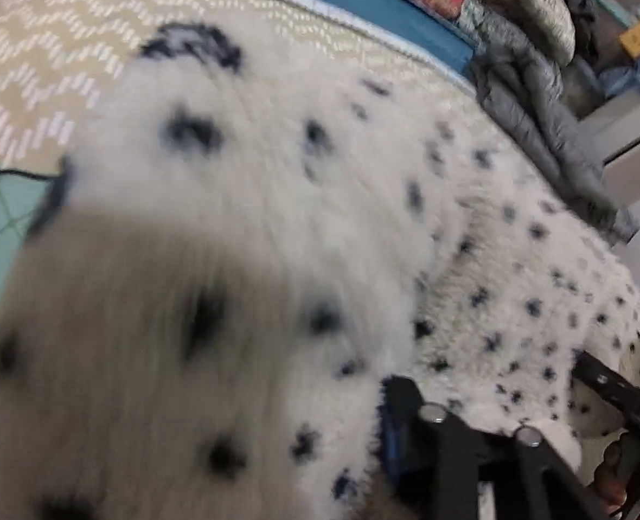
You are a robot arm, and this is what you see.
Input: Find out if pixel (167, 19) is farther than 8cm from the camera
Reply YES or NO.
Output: YES
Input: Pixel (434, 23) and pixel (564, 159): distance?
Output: about 38.6cm
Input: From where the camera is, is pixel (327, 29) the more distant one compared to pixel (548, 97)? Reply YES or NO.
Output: NO
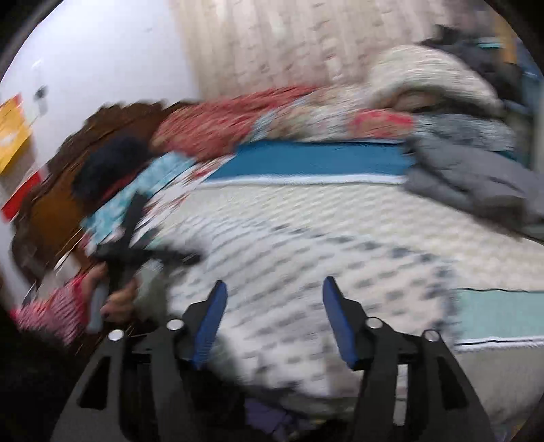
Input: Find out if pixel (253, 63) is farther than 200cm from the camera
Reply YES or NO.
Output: NO
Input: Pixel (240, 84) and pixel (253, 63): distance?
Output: about 20.7cm
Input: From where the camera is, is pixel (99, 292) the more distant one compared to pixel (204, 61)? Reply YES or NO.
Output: NO
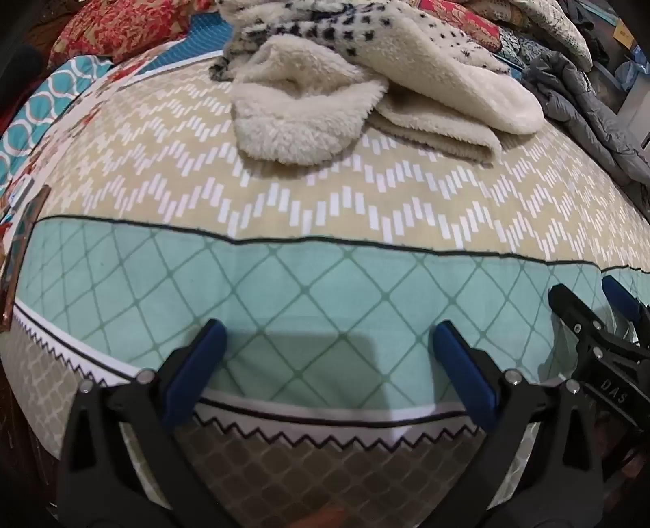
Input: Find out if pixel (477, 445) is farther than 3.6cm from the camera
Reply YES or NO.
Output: YES
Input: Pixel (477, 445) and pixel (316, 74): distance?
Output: about 22.8cm
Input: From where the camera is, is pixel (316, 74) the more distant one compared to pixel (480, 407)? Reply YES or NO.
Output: YES
